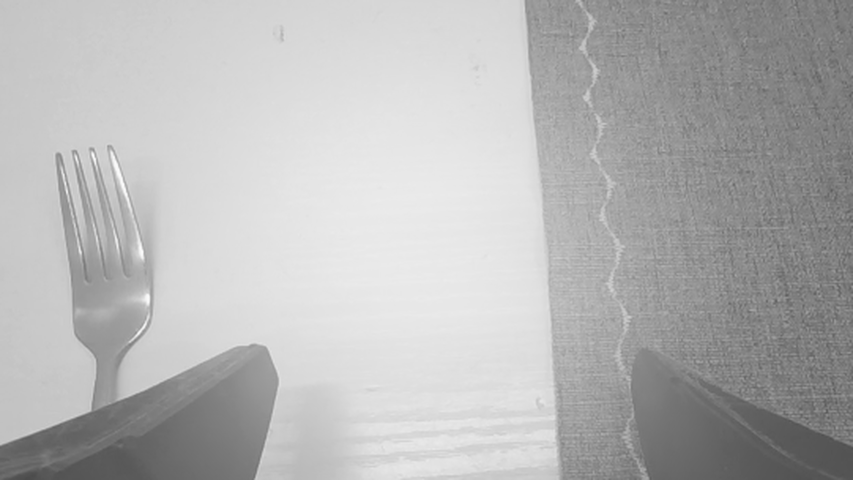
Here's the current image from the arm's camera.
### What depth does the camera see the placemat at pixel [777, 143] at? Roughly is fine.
20 cm

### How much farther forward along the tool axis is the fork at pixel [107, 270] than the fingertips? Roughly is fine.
4 cm

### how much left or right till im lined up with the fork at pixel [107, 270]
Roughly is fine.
11 cm left

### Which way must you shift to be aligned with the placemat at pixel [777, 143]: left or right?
right

